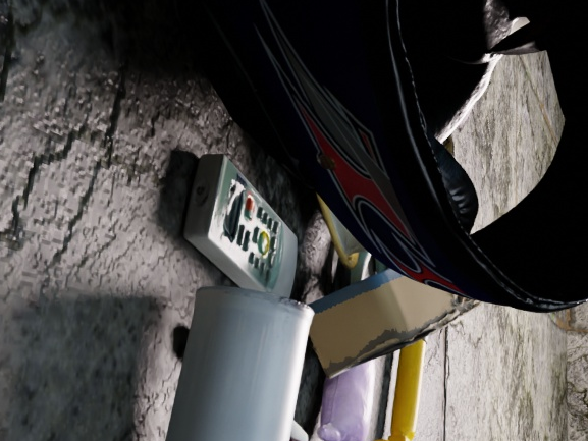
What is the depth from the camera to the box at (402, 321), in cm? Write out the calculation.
Edges: (323, 368), (473, 301)
Actual size across the view ≈ 12.9 cm
Size in pixels = √((473 − 323)² + (368 − 301)²) = 164 px
Focal length ≈ 940 px
Depth = focal length × actual size ÷ size in pixels = 940 × 12.9 ÷ 164 = 73.9 cm
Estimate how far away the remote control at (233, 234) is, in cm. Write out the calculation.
Edges: (193, 181), (291, 295)
Actual size across the view ≈ 9.6 cm
Size in pixels = √((291 − 193)² + (295 − 181)²) = 150 px
Depth = focal length × actual size ÷ size in pixels = 940 × 9.6 ÷ 150 = 60.2 cm
